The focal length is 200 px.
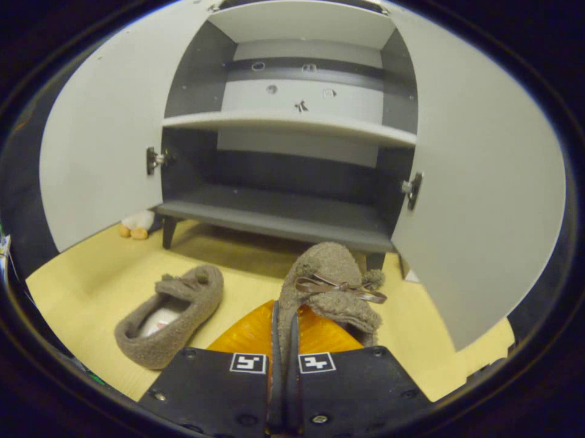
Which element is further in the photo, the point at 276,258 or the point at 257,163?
the point at 257,163

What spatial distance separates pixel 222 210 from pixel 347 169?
328 millimetres

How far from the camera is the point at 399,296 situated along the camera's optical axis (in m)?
0.312

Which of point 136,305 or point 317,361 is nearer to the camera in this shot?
point 317,361

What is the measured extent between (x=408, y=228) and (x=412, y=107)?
0.256m

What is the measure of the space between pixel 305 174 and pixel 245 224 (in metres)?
0.269

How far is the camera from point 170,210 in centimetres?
30.6

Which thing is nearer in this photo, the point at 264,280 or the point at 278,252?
the point at 264,280

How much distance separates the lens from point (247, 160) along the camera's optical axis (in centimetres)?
50.2

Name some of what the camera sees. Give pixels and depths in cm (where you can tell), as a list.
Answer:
- yellow floor (86, 286)
- shoe cabinet (281, 213): 34.8 cm

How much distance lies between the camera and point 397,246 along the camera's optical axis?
0.277 meters

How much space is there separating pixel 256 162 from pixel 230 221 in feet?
0.891

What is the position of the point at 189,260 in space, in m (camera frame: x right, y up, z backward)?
(-0.201, -0.093, -0.338)

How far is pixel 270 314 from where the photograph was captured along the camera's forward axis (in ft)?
0.391

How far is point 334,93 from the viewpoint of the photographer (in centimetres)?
44.9

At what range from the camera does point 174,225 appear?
0.347 m

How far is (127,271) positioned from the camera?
0.268m

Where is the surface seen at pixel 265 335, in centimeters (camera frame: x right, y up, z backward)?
(-1.4, -7.4, -9.0)
